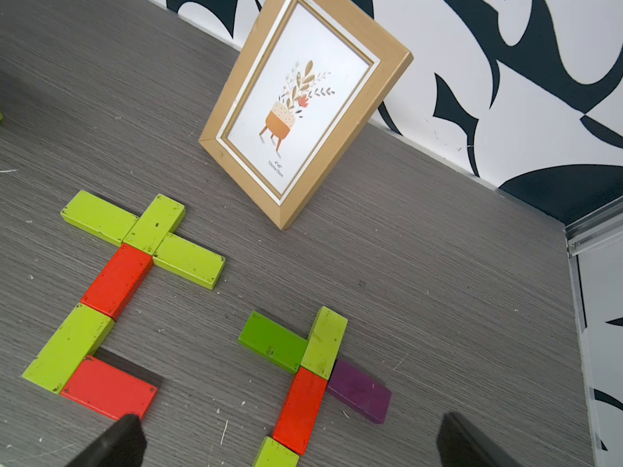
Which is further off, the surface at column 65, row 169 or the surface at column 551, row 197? the surface at column 551, row 197
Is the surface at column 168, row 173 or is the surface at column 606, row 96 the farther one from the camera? the surface at column 606, row 96
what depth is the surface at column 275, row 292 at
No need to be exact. about 31 centimetres
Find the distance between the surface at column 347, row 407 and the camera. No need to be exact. about 27 centimetres
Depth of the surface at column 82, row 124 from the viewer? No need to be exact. about 35 centimetres
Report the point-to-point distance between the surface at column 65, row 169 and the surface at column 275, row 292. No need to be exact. about 25 centimetres
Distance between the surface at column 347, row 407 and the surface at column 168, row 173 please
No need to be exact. about 30 centimetres
